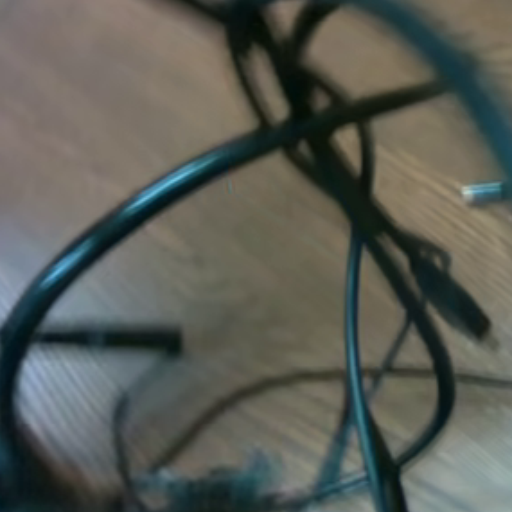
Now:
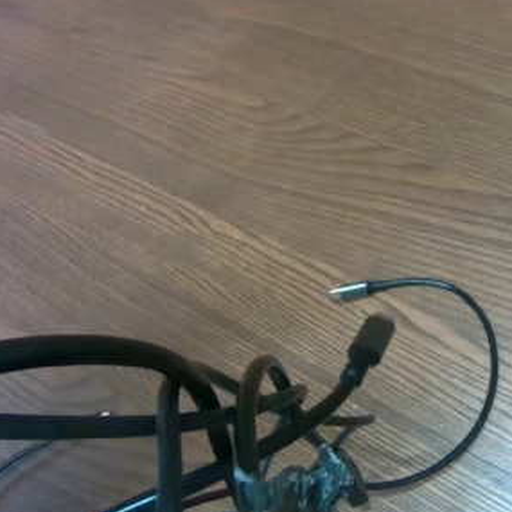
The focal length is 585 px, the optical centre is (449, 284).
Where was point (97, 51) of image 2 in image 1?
out of view
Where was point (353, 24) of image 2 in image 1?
out of view
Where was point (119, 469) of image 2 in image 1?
[252, 371]
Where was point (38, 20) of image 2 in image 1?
out of view
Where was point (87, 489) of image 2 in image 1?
[223, 386]
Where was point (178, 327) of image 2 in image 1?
[312, 239]
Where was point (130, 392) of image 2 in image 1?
[264, 298]
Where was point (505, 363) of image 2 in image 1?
out of view
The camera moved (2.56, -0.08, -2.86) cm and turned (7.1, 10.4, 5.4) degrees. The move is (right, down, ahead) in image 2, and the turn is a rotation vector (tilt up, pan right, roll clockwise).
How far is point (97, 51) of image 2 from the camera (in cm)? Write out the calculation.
Match in image 1: out of view, so can't triangulate
Depth by eye ≈ 61.3 cm
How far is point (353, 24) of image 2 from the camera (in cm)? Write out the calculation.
Match in image 1: out of view, so can't triangulate
Depth by eye ≈ 57.8 cm
